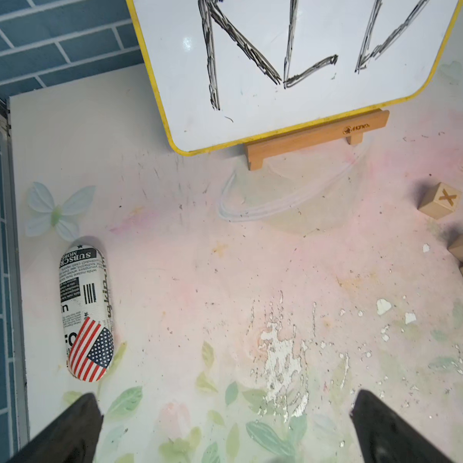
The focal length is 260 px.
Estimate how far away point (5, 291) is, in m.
0.407
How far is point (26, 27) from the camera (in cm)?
38.0
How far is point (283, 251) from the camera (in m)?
0.363
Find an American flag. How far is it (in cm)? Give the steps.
Pixel: (91, 352)
Edge pixels: (73, 343), (110, 360)
Size in pixels = √((110 − 73)² + (360 − 343)²) = 41 px
Real size ≈ 5.0 cm
Distance from the camera = focal length × real size ÷ size in pixels = 260 × 5.0 ÷ 41 = 31.7 cm
